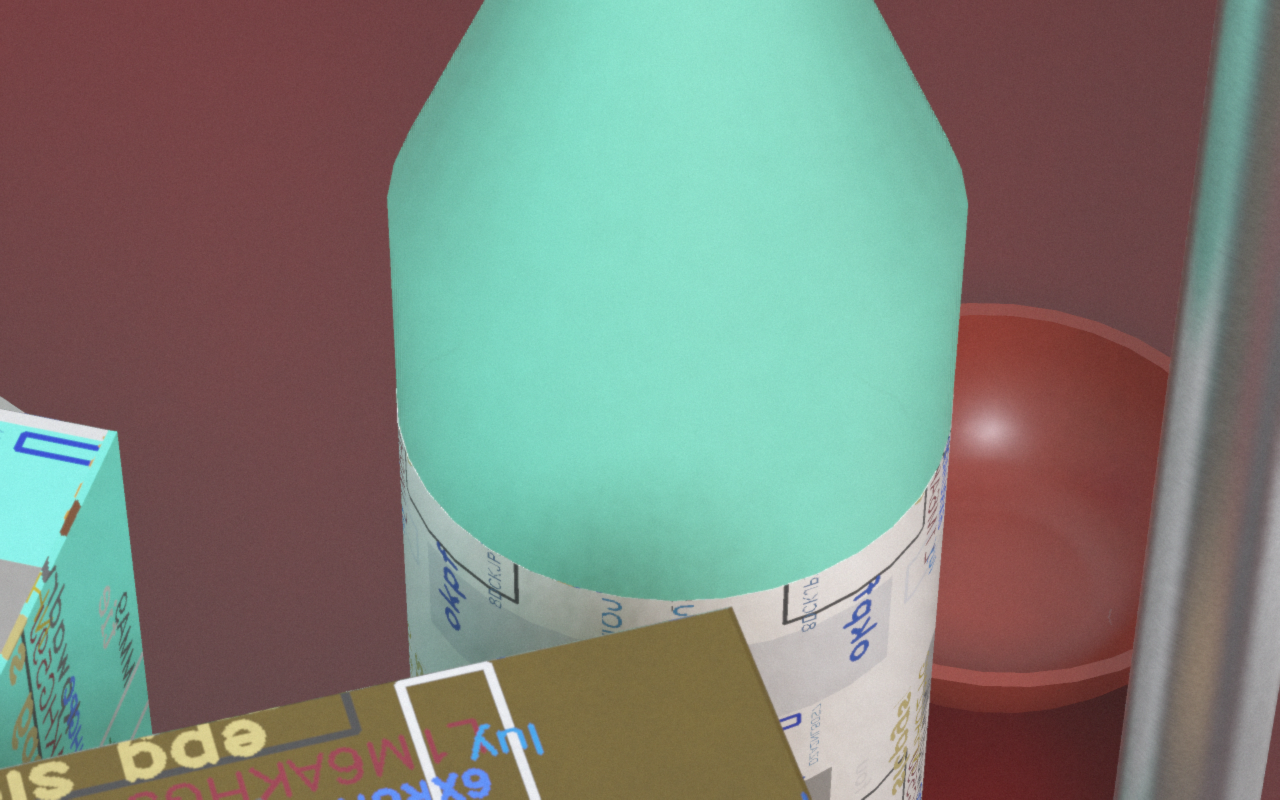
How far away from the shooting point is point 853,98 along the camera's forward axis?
54.8 centimetres

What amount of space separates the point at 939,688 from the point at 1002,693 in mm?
10

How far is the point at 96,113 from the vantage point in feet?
2.84

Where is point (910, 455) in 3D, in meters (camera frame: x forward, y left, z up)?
(0.582, -0.036, -0.007)

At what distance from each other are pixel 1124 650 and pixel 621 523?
0.696 feet

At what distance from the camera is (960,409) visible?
0.79m

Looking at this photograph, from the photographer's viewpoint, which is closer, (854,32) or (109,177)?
(854,32)

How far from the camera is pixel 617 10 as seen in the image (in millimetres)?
534

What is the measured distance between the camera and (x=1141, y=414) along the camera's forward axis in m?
0.78

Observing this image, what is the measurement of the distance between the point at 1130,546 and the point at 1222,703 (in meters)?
0.16

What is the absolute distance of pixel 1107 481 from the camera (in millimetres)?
787

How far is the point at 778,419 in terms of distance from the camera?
21.92 inches

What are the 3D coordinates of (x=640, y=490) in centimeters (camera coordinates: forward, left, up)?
(56.4, 0.0, -1.2)

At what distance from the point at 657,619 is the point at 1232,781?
0.10 m

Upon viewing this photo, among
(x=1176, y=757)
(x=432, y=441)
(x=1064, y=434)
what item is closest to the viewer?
(x=432, y=441)

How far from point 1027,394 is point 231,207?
0.16 meters

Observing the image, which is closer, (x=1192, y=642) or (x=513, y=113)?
(x=513, y=113)

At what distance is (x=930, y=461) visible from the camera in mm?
590

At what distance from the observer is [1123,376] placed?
78.4cm

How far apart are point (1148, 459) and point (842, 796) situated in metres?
0.18

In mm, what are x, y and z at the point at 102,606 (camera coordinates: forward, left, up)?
(543, 66, -25)

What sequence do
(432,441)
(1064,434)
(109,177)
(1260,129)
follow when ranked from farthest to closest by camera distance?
(109,177), (1064,434), (432,441), (1260,129)

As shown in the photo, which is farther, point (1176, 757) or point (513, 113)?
point (1176, 757)
